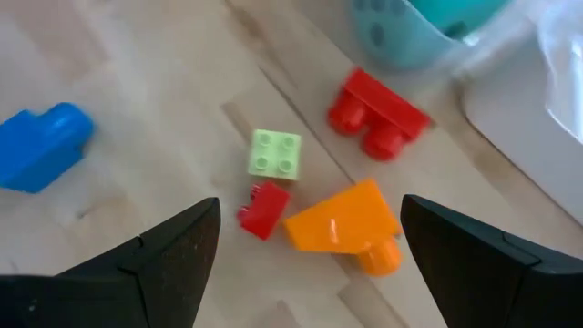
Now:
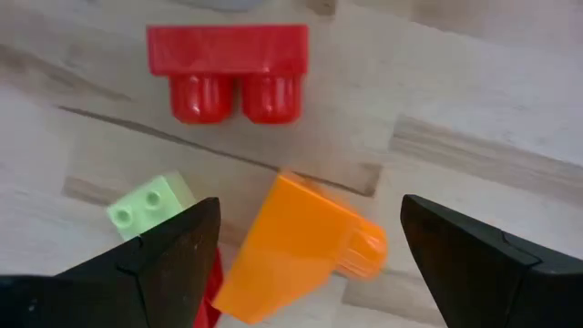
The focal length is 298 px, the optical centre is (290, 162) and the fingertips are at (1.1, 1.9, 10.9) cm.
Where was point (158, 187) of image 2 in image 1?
[295, 138]
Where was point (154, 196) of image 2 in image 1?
[290, 140]
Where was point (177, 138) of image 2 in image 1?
[308, 127]
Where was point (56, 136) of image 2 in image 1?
[243, 78]
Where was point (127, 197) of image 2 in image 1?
[272, 131]
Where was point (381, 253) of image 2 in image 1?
[393, 266]
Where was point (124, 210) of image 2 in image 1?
[268, 135]
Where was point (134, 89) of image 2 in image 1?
[306, 87]
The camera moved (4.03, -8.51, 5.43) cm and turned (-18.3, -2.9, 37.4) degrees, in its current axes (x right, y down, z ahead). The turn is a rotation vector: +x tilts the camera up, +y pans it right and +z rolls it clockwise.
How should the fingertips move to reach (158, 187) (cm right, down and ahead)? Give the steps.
In image 1: (295, 138)
Lens distortion: small
Without the rotation = (295, 138) rotated by (18.3, 2.9, -37.4) degrees = (261, 40)
Shift in y = 40 - 187 = -147 px
Pixels from centre = 40 - 162 = -122 px
Depth = (focal length * move down - pixels from centre * move ahead) / shift = (298 * (-8.51) - (-122) * 5.43) / (-147) = (-2535.98 - (-662.46)) / (-147) = -1873.52 / (-147) = 12.7 cm
Right of the camera = (x - centre x) * depth / focal length = (158 - 290) * 12.7 / 298 = -5.6 cm
Down from the camera = (y - centre y) * depth / focal length = (187 - 162) * 12.7 / 298 = 1.1 cm
From the fingertips = (right, down, depth) - fingertips = (-5.6, 1.1, 12.7) - (1.1, 1.9, 10.9) = (-6.7, -0.8, 1.8) cm
Is that point where the fingertips would close? no
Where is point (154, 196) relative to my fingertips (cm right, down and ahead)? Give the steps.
In image 1: (290, 140)
Lens distortion: small
Without the rotation = (290, 140) rotated by (18.3, 2.9, -37.4) degrees = (259, 46)
Shift in y = 46 - 196 = -150 px
Pixels from centre = 46 - 162 = -116 px
Depth = (focal length * move down - pixels from centre * move ahead) / shift = (298 * (-8.51) - (-116) * 5.43) / (-150) = (-2535.98 - (-629.88)) / (-150) = -1906.1 / (-150) = 12.7 cm
Right of the camera = (x - centre x) * depth / focal length = (154 - 290) * 12.7 / 298 = -5.8 cm
Down from the camera = (y - centre y) * depth / focal length = (196 - 162) * 12.7 / 298 = 1.4 cm
From the fingertips = (right, down, depth) - fingertips = (-5.8, 1.4, 12.7) - (1.1, 1.9, 10.9) = (-6.9, -0.5, 1.8) cm
Is that point where the fingertips would close? no
